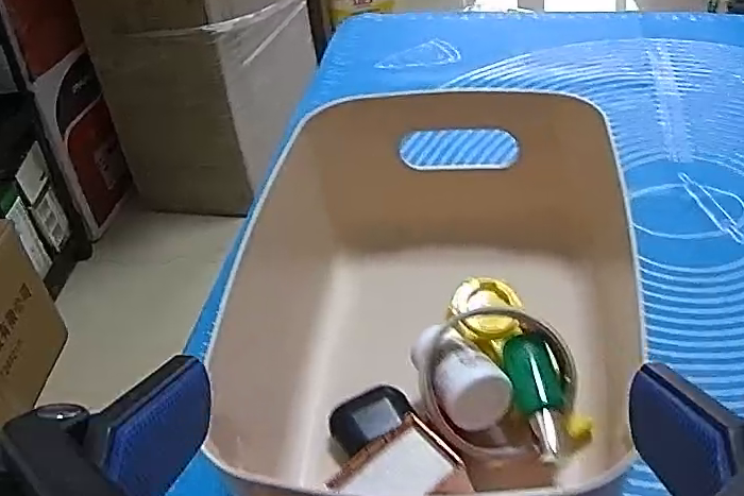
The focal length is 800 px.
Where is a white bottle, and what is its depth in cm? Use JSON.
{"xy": [473, 392], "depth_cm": 39.8}
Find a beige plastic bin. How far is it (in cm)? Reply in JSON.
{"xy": [355, 253], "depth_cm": 56.8}
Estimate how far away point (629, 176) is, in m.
0.620
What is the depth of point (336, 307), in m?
0.531
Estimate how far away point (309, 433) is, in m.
0.447
